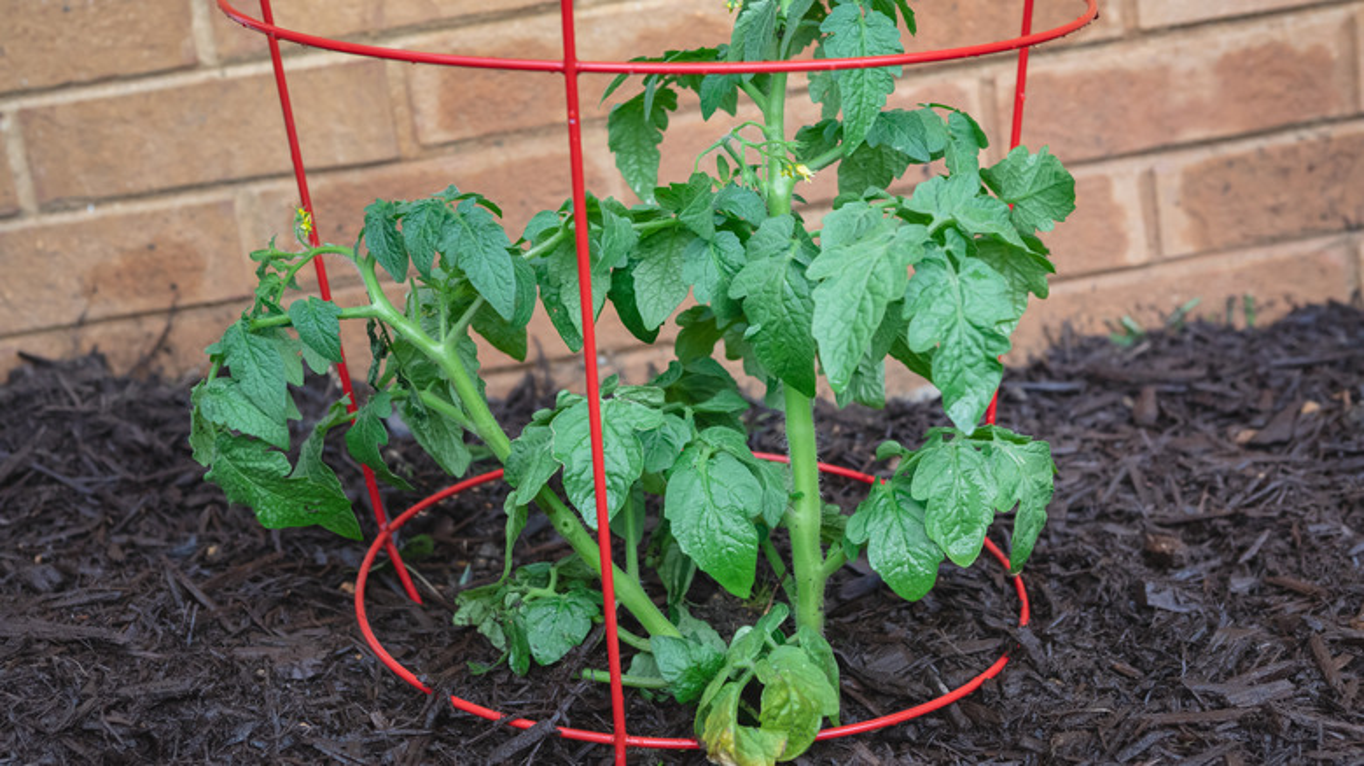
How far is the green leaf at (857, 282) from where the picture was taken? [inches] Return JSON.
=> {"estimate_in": 27.0}
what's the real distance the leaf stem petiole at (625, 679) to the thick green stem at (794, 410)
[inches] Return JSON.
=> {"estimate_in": 5.3}
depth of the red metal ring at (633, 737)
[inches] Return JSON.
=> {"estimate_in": 30.2}
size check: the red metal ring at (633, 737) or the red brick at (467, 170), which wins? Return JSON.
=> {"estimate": "red metal ring"}
